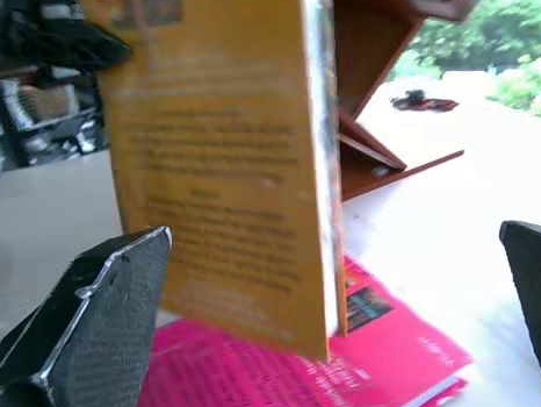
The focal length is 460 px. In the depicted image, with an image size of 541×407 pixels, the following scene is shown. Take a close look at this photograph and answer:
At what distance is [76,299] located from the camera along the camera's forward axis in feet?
0.22

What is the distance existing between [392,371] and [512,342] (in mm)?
102

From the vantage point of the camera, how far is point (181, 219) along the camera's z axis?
261 millimetres

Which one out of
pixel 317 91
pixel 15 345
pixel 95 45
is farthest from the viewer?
pixel 95 45

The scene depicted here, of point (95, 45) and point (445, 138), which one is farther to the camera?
point (445, 138)

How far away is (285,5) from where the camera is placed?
0.18 metres

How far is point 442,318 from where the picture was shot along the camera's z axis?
1.112ft

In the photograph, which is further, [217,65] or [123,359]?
[217,65]

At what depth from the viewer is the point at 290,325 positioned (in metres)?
0.24

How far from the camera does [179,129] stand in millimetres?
242

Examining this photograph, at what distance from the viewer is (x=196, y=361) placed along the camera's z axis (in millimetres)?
303

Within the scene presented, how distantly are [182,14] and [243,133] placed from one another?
0.07 meters

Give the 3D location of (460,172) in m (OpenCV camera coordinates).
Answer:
(0.225, -0.036, 0.528)

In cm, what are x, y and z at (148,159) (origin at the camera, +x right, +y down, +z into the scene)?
(-7.0, -2.5, 26.3)

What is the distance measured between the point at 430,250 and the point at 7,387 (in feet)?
1.30

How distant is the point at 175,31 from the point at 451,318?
0.28m

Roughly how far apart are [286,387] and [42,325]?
0.765ft

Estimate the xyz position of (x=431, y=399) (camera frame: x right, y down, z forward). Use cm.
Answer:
(9.7, 11.8, 27.2)

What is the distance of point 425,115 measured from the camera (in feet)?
2.24

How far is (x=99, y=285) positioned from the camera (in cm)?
7.0

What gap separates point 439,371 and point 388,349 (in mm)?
33

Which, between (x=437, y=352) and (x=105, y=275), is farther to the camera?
(x=437, y=352)

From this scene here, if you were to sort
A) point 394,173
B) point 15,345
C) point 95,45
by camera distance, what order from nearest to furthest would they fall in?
point 15,345
point 95,45
point 394,173
